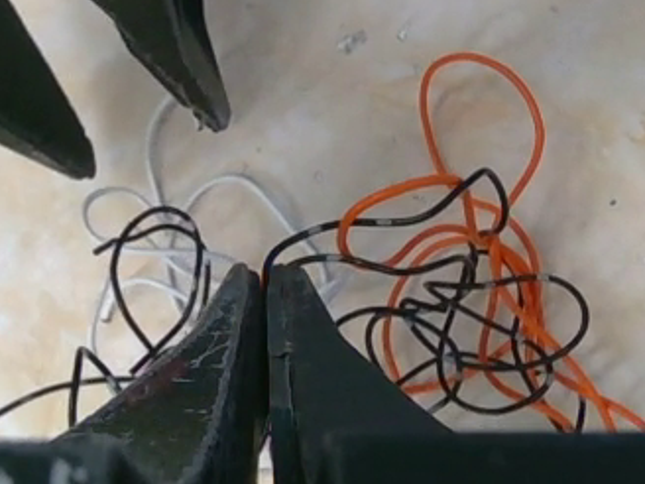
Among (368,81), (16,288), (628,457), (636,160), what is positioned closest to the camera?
(628,457)

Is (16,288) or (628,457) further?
(16,288)

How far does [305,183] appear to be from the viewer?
0.236 meters

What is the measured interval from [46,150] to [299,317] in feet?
0.422

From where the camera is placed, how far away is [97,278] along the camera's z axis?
254 millimetres

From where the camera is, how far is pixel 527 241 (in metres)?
0.215

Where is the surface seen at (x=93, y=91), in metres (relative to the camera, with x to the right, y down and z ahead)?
(-0.073, -0.048, 0.264)

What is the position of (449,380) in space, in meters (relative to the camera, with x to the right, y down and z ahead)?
(0.031, 0.034, 0.216)

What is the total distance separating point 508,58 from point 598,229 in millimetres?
50

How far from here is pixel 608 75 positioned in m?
0.214

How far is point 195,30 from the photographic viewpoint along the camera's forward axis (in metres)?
0.211

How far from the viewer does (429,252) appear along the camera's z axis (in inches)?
8.78

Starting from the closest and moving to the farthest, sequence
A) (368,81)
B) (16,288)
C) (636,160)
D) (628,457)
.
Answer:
(628,457) < (636,160) < (368,81) < (16,288)

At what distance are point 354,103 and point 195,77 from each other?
0.051 meters

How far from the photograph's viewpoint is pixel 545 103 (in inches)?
8.60

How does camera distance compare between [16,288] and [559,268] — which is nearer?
[559,268]

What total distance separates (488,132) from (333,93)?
45 millimetres

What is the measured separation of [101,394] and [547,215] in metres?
0.135

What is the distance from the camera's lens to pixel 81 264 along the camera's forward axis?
256 millimetres

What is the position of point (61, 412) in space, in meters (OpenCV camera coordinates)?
(-0.077, 0.049, 0.252)

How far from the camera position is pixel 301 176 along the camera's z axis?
237 millimetres

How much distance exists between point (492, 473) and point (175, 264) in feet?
0.714
